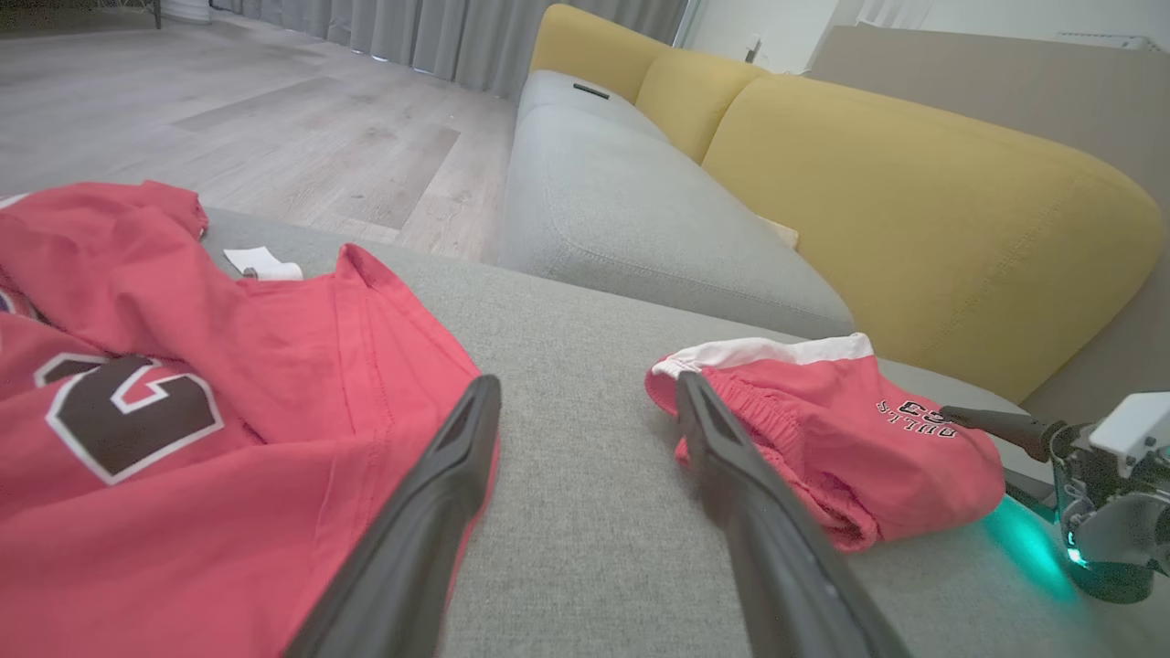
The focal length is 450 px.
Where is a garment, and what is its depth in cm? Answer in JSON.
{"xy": [891, 472], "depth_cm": 21.5}
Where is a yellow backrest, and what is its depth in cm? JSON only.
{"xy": [984, 238], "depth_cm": 62.1}
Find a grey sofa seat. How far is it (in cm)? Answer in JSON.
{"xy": [595, 574], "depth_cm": 18.0}
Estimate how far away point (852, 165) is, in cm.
89.0
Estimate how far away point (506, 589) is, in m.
0.165
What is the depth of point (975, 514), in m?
0.247
